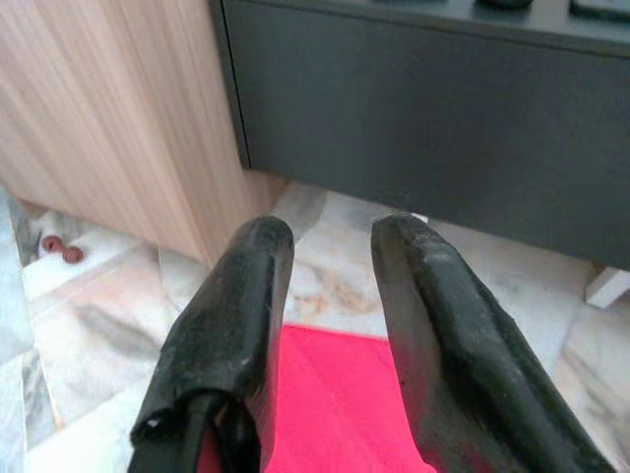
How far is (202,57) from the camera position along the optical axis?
1.984 ft

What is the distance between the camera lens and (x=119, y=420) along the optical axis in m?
0.727

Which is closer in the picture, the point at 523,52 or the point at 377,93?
the point at 523,52

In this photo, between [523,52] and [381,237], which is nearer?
[381,237]

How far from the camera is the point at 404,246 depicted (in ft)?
0.257

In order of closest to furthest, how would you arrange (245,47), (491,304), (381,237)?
(491,304)
(381,237)
(245,47)

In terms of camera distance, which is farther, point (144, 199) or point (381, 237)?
point (144, 199)

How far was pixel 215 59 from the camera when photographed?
25.05 inches

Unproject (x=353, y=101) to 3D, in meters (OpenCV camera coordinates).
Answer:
(0.064, -0.196, 0.608)

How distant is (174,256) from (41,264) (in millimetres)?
320

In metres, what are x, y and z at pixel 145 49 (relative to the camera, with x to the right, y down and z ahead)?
(-0.211, -0.226, 0.500)

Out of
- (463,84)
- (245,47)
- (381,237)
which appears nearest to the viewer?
(381,237)

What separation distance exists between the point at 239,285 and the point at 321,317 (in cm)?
80.8

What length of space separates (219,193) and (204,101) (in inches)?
7.30

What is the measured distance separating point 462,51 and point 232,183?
1.595 feet

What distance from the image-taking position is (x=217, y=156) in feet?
2.367

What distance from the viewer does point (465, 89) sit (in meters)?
0.530

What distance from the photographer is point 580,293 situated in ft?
2.875

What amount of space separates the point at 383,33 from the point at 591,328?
0.746 m

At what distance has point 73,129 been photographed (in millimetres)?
648

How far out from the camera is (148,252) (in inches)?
38.24

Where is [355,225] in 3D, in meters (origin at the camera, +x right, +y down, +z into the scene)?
(0.111, -0.010, 1.016)

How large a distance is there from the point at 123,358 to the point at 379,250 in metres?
0.849
